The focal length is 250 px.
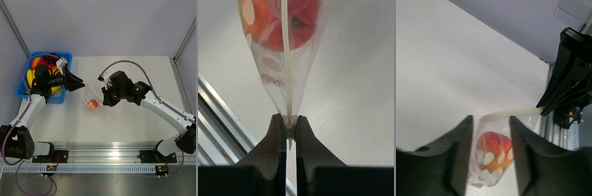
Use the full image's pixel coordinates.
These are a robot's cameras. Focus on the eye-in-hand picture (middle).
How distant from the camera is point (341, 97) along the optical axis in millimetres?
350

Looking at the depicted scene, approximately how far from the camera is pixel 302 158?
86mm

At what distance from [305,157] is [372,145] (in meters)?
0.29

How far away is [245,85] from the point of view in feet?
1.24

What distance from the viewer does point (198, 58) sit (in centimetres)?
38.9

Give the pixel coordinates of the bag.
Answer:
[273,82]

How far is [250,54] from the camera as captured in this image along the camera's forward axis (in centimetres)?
37.0

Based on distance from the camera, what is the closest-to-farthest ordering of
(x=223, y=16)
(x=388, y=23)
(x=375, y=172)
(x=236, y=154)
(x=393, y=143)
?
(x=375, y=172) → (x=388, y=23) → (x=393, y=143) → (x=223, y=16) → (x=236, y=154)

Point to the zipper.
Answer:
(287, 54)

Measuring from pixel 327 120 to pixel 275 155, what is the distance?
10.88 inches

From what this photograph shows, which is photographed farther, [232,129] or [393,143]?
[232,129]

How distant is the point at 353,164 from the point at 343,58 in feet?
0.49

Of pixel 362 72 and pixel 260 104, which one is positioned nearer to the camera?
pixel 362 72

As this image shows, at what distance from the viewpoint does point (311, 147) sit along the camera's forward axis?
0.314 feet

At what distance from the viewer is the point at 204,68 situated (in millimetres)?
389

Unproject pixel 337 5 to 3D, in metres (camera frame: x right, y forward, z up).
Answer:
(0.056, 0.333, 0.124)

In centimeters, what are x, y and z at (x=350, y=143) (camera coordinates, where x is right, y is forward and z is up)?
(7.7, 35.7, -6.3)

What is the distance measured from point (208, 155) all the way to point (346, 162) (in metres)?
0.22

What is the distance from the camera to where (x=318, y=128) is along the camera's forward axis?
0.36m
